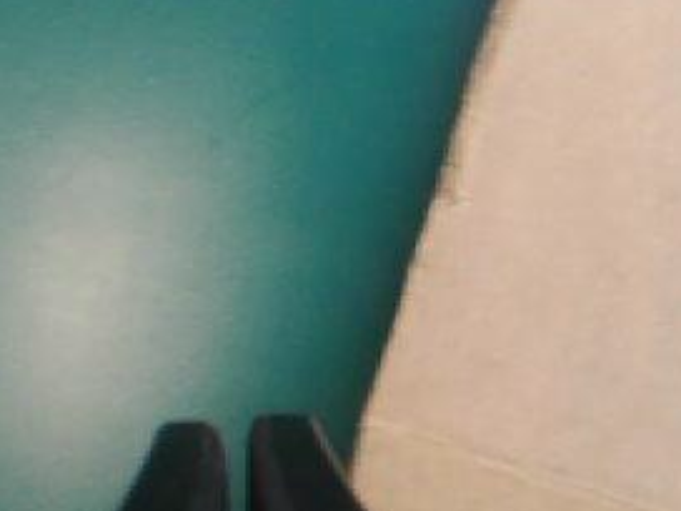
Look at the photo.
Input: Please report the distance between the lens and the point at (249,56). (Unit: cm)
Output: 26
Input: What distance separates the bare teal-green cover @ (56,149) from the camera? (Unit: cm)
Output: 27
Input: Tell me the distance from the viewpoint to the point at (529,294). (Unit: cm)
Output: 25
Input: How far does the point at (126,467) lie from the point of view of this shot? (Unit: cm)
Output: 27
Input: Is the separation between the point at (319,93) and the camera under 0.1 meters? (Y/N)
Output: N
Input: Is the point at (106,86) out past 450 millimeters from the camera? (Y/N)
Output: N
